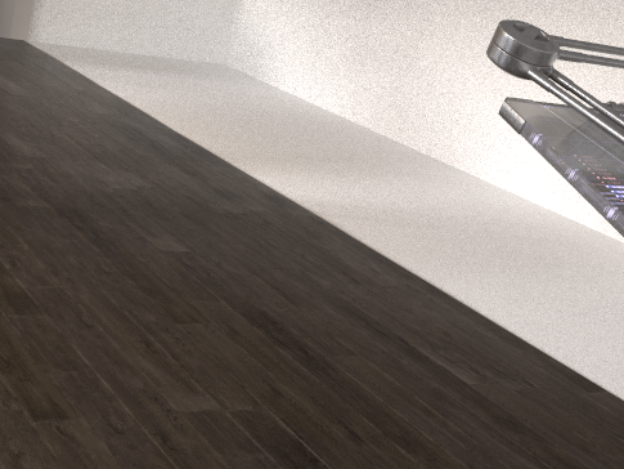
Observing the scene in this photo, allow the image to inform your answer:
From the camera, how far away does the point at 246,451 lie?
2.54 m

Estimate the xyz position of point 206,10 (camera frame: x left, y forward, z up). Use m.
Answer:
(0.79, 8.50, 1.67)

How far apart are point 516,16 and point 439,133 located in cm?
87

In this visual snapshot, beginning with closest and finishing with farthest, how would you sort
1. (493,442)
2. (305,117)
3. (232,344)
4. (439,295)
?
(493,442), (232,344), (439,295), (305,117)

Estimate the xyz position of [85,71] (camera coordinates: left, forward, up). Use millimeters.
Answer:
(1399, 7122, 1011)

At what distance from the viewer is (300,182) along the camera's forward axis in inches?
206

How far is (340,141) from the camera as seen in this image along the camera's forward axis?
6453 mm

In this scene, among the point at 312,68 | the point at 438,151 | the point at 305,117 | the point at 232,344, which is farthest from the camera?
the point at 312,68

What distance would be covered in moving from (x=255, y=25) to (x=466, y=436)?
19.4 feet

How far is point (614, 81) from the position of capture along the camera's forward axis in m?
5.32

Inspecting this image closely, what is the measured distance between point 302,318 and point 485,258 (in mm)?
1318

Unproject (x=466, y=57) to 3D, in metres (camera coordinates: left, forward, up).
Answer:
(-0.86, 6.26, 0.98)

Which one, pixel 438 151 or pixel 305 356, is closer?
pixel 305 356

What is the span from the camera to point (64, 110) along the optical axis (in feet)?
19.0

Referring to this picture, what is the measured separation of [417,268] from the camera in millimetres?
4195

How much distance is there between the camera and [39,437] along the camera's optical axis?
244 centimetres

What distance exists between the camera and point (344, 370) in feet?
10.1

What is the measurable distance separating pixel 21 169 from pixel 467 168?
2.63m

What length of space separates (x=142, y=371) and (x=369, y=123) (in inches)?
173

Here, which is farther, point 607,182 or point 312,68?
point 312,68

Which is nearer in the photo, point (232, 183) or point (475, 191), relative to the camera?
point (232, 183)

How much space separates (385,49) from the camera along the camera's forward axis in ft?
22.7

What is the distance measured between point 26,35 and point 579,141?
667cm
